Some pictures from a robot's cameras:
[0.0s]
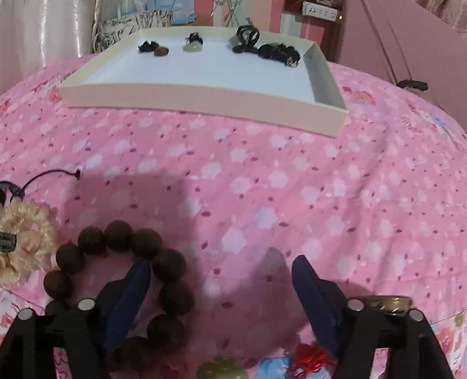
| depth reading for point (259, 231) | 14.7 cm. |
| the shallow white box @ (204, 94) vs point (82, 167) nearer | Point (82, 167). |
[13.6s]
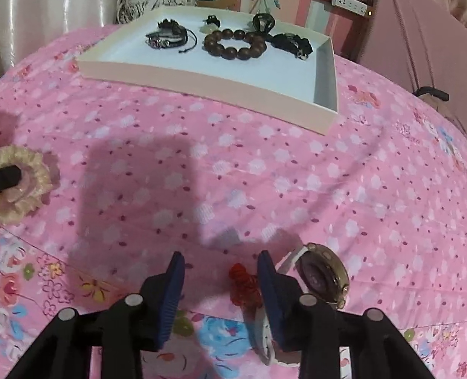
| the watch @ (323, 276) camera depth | 13.2 cm. |
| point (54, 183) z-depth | 16.8 cm. |
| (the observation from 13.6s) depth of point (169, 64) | 27.3 cm. |
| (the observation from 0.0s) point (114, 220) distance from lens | 14.4 cm. |
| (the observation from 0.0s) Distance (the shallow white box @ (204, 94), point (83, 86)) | 14.5 cm. |
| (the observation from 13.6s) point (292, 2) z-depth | 71.2 cm. |
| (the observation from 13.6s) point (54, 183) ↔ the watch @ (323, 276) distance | 23.3 cm. |
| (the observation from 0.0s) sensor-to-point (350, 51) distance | 71.1 cm. |
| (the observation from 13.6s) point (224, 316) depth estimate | 13.4 cm. |
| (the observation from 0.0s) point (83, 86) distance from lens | 20.4 cm. |
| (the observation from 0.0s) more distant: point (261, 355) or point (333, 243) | Point (333, 243). |
